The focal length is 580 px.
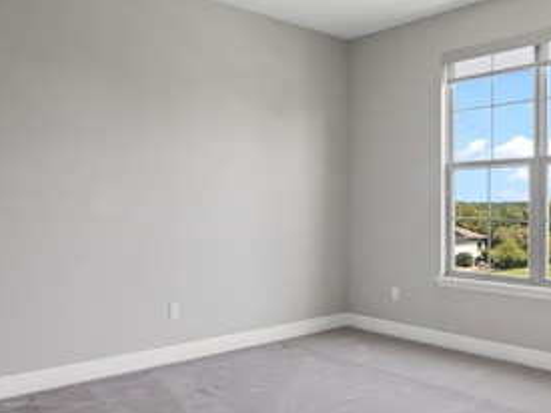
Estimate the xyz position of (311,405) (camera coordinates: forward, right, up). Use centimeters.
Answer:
(345, 22, -118)

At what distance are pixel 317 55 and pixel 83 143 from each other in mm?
2470

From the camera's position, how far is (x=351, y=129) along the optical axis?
564 centimetres

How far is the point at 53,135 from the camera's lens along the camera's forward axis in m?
3.78

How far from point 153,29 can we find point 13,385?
2.59 m

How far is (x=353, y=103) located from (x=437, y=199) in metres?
1.32

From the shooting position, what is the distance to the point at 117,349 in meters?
4.07

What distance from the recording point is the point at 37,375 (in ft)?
12.1

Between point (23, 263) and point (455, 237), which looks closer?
point (23, 263)

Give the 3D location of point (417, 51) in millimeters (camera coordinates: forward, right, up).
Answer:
(5048, 1247, 1356)

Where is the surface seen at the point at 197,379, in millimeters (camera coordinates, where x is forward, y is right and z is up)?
(3932, -520, -1163)

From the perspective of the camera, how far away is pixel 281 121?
5129 mm

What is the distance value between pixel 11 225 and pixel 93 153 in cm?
72

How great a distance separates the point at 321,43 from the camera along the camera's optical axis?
547cm

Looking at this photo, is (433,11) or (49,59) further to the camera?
(433,11)

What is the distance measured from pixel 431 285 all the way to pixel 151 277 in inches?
92.1

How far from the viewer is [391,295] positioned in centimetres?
526

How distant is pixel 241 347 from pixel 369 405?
1.55 metres

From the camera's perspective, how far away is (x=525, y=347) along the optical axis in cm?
431

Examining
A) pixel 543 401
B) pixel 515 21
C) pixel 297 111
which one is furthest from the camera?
pixel 297 111

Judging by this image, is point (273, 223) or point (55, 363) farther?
point (273, 223)

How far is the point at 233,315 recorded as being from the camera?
4757mm

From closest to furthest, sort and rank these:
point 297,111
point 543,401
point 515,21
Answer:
point 543,401 < point 515,21 < point 297,111
